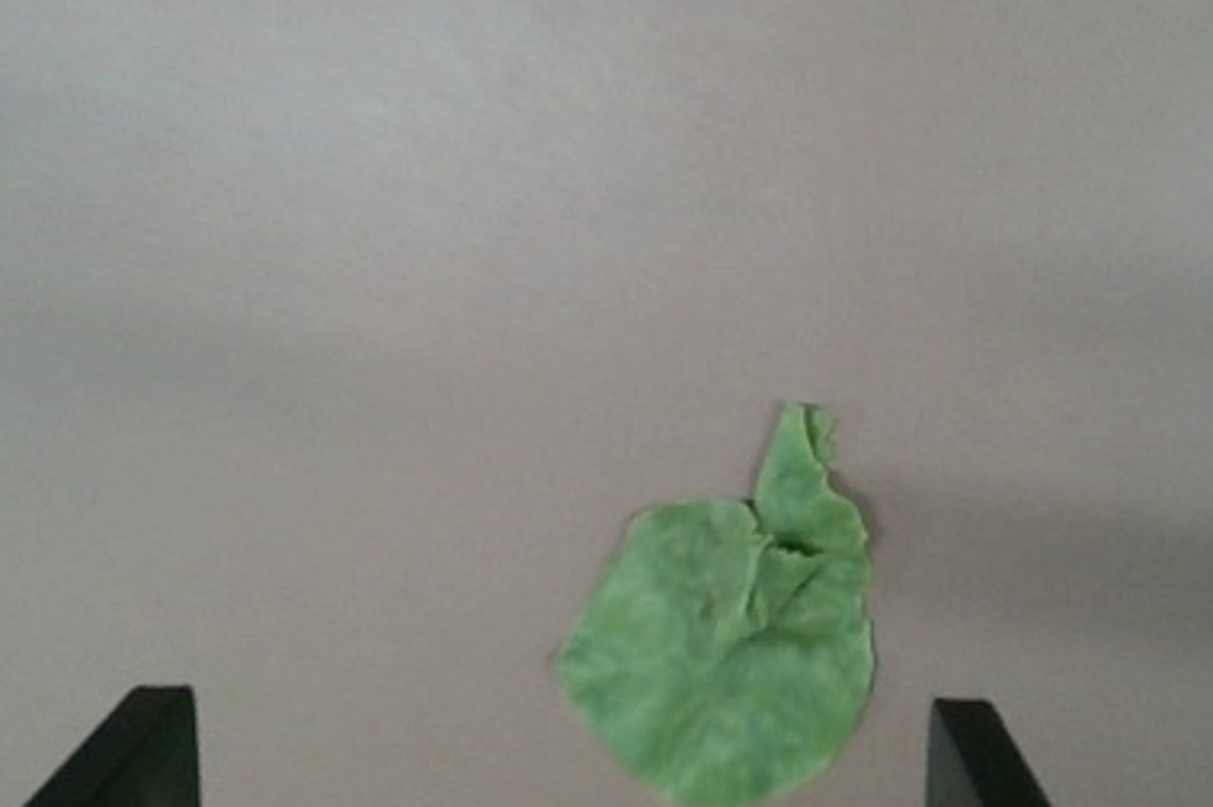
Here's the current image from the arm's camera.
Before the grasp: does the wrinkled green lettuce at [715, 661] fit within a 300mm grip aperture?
yep
